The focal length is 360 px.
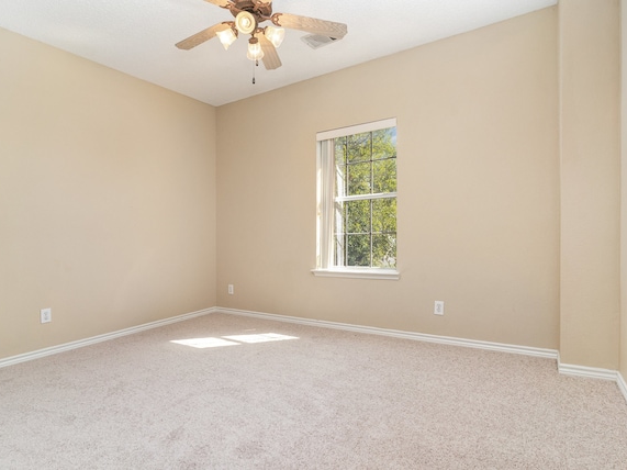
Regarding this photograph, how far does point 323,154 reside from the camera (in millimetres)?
3935

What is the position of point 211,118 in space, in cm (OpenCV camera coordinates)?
(-131, -150, 467)

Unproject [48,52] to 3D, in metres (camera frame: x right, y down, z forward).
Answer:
(-2.25, -1.55, 3.11)

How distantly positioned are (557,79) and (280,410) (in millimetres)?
3029

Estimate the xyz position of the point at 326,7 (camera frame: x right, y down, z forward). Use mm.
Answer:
(97, -1674, 2669)

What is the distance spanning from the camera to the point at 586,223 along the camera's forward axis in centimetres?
238

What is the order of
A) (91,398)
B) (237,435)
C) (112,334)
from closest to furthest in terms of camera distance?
(237,435) → (91,398) → (112,334)

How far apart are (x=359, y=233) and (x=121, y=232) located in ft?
7.92

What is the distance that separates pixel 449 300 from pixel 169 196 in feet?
10.4

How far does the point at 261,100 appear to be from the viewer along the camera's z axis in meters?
4.32

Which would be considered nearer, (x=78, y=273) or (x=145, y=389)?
(x=145, y=389)

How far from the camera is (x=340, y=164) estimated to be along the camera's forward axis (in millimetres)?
3903

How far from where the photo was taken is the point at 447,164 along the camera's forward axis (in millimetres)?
3165

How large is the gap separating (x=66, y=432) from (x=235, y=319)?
8.13 feet

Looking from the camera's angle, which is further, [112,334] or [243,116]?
[243,116]

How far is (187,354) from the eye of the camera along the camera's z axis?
3013 mm

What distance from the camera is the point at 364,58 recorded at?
3514mm

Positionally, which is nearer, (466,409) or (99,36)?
(466,409)

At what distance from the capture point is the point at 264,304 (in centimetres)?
431

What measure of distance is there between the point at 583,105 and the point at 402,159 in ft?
4.58

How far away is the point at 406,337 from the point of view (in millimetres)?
3346

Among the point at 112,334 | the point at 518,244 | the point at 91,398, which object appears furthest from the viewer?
the point at 112,334

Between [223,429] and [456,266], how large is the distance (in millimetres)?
2242
